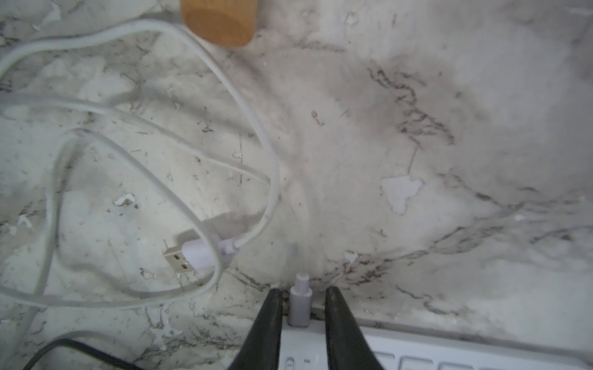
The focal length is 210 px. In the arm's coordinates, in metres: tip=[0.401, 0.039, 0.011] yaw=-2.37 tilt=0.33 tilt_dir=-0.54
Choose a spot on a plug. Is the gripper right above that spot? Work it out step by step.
Plug: pixel (299, 304)
Going straight down, the gripper lands at: (299, 301)
Error right in the picture ≈ 0.000 m
Error up in the picture ≈ 0.000 m
Picture right, in the arm's axes = (cos(yaw), sin(yaw)) = (cos(-2.37), sin(-2.37)) = (-0.717, -0.697)
Picture up, in the arm's axes = (-sin(yaw), cos(yaw)) = (0.697, -0.717)
Move = error right * picture right + error up * picture up = 0.000 * (-0.717, -0.697) + 0.000 * (0.697, -0.717) = (0.000, 0.000) m
New position = tip + move = (0.401, 0.039) + (0.000, 0.000) = (0.401, 0.039) m
Distance to move = sqrt(0.000^2 + 0.000^2) = 0.000 m
Lined up (within 0.02 m)? 0.000 < 0.02, so yes
